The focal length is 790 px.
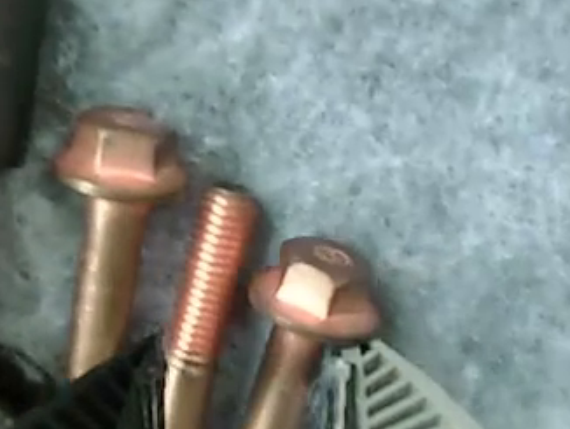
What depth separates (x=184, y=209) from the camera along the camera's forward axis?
128 millimetres

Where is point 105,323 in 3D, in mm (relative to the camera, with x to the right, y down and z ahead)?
(-29, 17, 124)

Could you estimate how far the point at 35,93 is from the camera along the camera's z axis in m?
0.123

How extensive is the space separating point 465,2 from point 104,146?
0.056m

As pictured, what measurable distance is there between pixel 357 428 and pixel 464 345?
0.111 feet

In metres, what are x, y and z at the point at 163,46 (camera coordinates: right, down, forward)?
(-0.019, -0.026, 0.121)

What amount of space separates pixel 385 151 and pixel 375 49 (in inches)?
0.60

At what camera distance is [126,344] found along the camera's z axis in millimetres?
130

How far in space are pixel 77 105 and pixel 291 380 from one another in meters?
0.056

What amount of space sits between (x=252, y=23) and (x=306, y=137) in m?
0.019

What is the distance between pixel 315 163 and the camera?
0.125m

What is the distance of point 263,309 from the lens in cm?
12.1

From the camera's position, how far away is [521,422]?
13.4cm

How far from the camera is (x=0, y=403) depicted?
0.124 m

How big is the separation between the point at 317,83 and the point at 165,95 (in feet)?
0.078

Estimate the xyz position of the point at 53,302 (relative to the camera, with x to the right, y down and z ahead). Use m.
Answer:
(-0.040, 0.015, 0.134)

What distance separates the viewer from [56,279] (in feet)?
0.435

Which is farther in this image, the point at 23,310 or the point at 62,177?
the point at 23,310

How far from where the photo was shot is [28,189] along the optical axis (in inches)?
5.06
